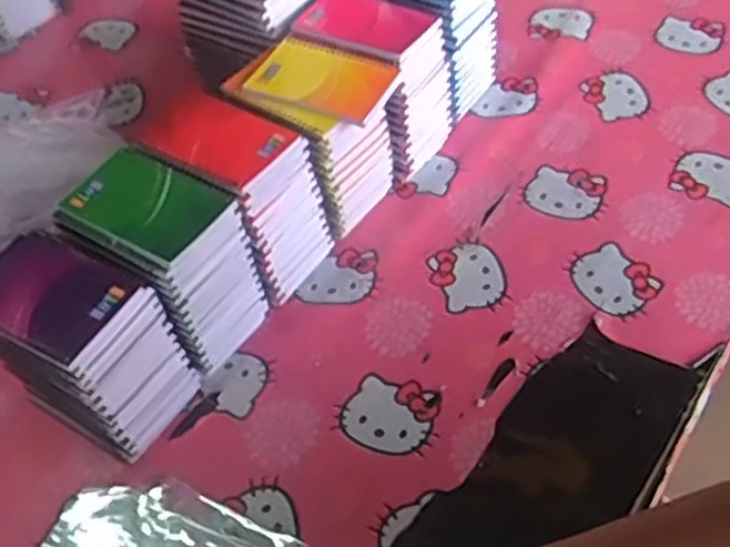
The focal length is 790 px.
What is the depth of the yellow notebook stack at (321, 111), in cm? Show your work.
Endpoints: (276, 43), (390, 190)
True size ≈ 18.7 cm
Size in pixels = √((390 - 276)² + (190 - 43)²) = 186 px
Depth = focal length × true size / size in pixels = 790 × 18.7 / 186 = 79.4 cm
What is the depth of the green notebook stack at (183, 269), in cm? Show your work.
Endpoints: (99, 165), (255, 330)
True size ≈ 20.1 cm
Size in pixels = √((255 - 99)² + (330 - 165)²) = 227 px
Depth = focal length × true size / size in pixels = 790 × 20.1 / 227 = 70.0 cm
